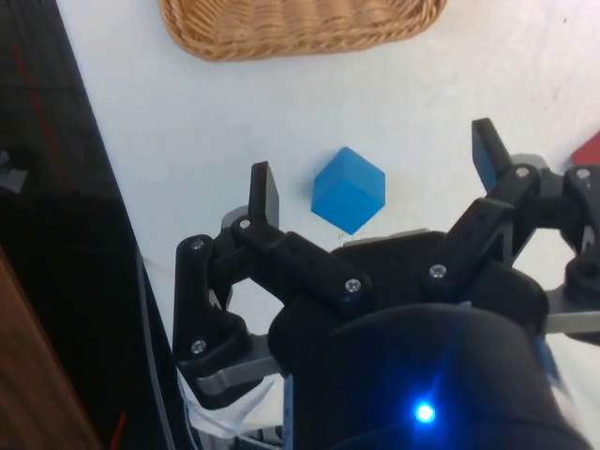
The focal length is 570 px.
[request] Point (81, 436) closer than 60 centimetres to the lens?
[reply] no
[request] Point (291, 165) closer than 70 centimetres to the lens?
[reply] yes
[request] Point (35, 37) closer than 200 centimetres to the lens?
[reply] yes
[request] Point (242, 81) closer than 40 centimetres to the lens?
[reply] no
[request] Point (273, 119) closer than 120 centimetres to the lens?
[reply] yes
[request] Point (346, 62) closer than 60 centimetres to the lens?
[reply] yes
